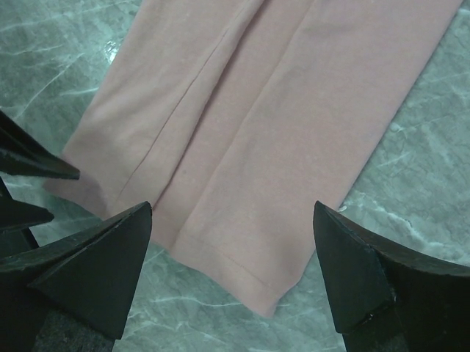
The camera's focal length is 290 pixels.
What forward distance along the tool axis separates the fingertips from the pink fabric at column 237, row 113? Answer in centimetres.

13.2 cm

